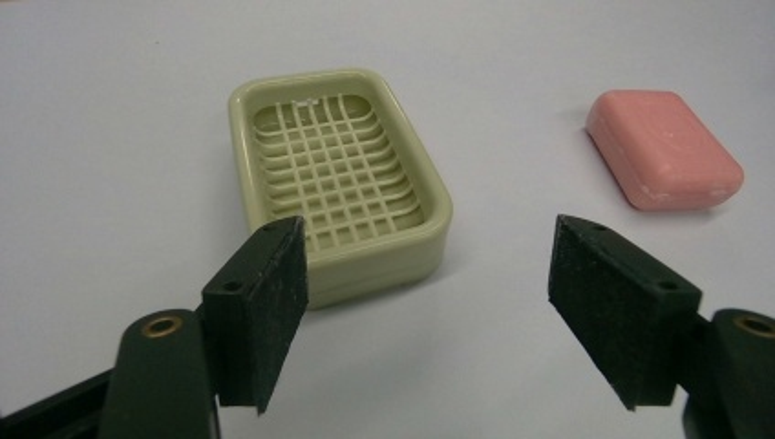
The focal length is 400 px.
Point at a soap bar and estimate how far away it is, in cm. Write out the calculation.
Position in the image: (664, 147)
Endpoints: (606, 93), (705, 207)
Span in the image = √((705 - 606)² + (207 - 93)²) = 151 px
Physical span ≈ 8.3 cm
Depth = focal length × physical span / span in the image = 400 × 8.3 / 151 = 22.0 cm
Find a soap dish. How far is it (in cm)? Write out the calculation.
Position in the image: (339, 180)
Endpoints: (245, 206), (426, 154)
Span in the image = √((426 - 245)² + (206 - 154)²) = 188 px
Physical span ≈ 8.2 cm
Depth = focal length × physical span / span in the image = 400 × 8.2 / 188 = 17.4 cm
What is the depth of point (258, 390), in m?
0.072
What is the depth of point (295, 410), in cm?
14.4
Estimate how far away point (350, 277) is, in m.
0.159
